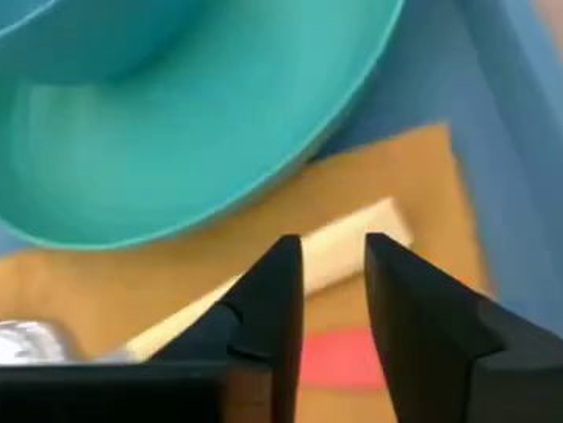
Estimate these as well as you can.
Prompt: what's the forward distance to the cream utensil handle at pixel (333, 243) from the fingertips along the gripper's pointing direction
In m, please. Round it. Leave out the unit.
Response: 0.06

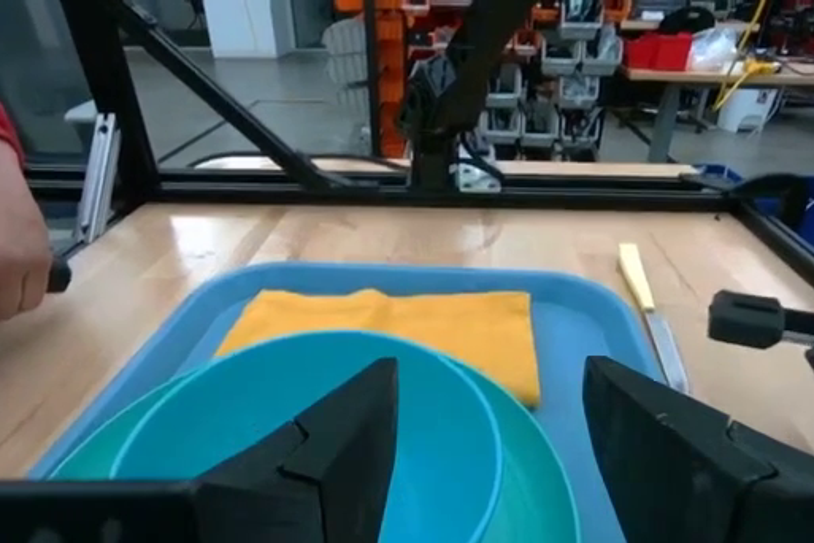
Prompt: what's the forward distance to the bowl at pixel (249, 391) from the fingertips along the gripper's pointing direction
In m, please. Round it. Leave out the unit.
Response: 0.12

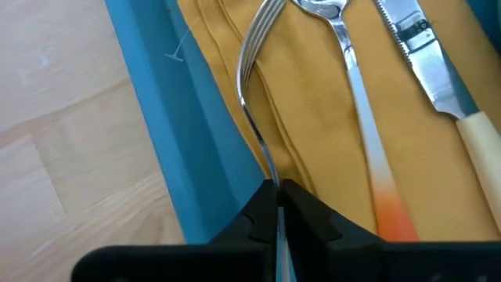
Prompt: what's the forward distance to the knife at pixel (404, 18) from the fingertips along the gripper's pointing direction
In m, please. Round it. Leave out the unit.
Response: 0.02

